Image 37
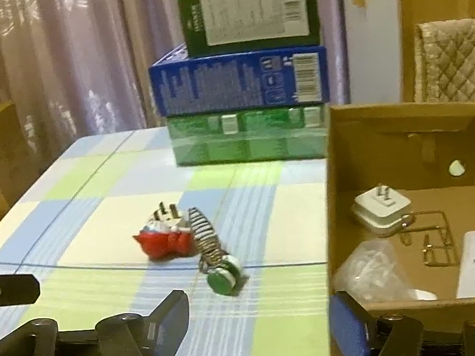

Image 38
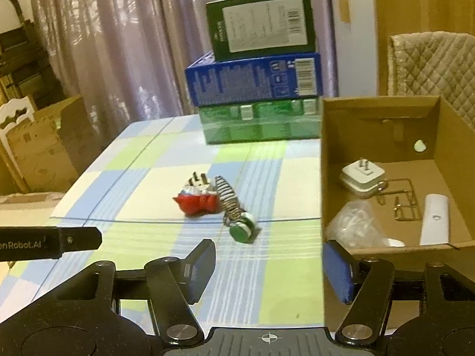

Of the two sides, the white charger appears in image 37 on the right.
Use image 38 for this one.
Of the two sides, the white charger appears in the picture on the right.
